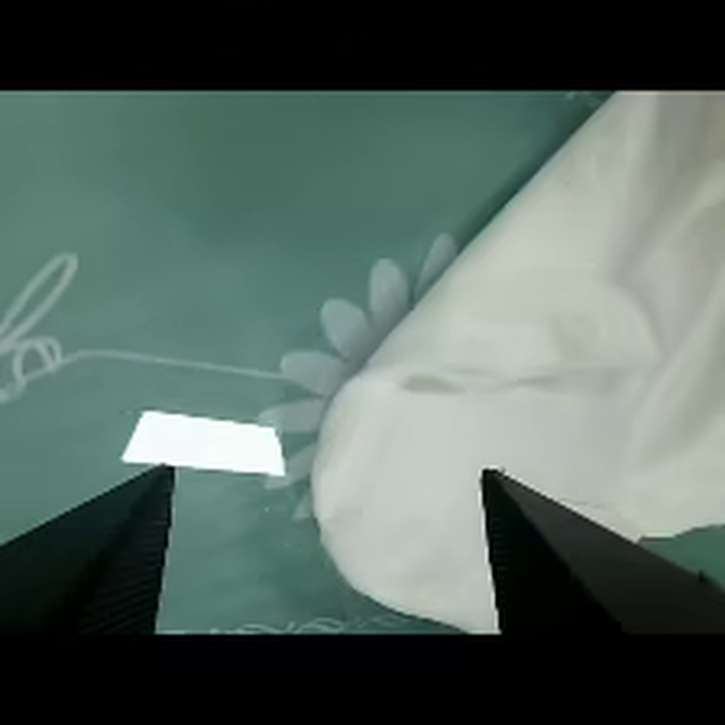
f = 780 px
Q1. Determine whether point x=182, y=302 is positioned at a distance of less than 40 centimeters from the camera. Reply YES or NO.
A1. YES

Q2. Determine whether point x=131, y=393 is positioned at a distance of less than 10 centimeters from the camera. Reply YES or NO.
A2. NO

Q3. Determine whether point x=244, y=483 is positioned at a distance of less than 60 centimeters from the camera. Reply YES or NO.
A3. YES

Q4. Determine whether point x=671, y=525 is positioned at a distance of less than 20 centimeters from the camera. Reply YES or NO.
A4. NO

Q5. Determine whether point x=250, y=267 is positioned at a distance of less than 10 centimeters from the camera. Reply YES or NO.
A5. NO

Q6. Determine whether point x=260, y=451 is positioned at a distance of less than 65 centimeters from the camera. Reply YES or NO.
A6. YES

